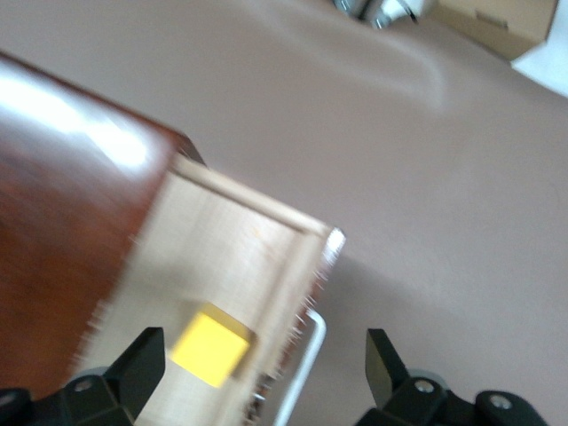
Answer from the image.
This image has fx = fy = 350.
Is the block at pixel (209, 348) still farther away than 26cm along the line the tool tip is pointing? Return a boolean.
False
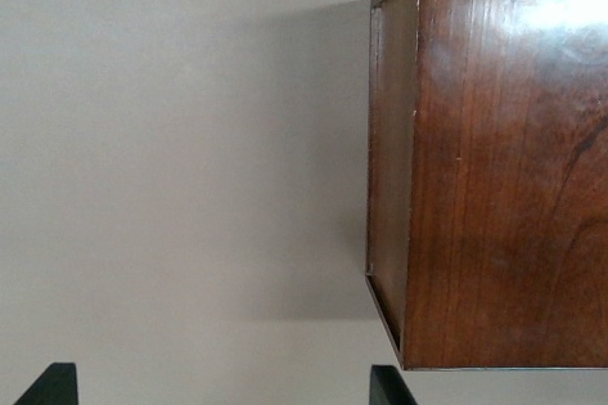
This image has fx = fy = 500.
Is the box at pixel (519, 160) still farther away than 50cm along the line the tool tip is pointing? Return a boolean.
False
